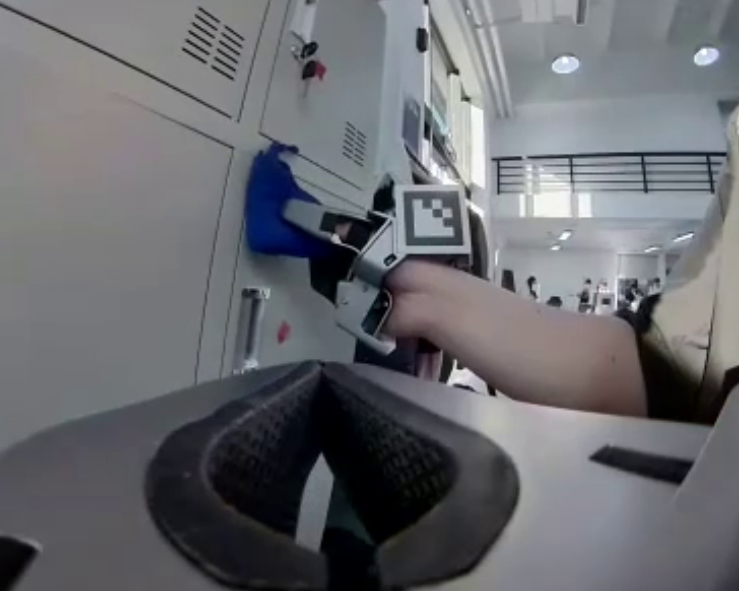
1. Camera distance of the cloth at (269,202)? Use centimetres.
30.5 centimetres
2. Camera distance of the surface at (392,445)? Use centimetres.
8.6 centimetres
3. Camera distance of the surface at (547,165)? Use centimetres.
446.2 centimetres
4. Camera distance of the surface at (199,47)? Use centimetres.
20.4 centimetres
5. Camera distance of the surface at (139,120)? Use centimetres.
18.0 centimetres
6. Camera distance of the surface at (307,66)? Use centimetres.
30.6 centimetres
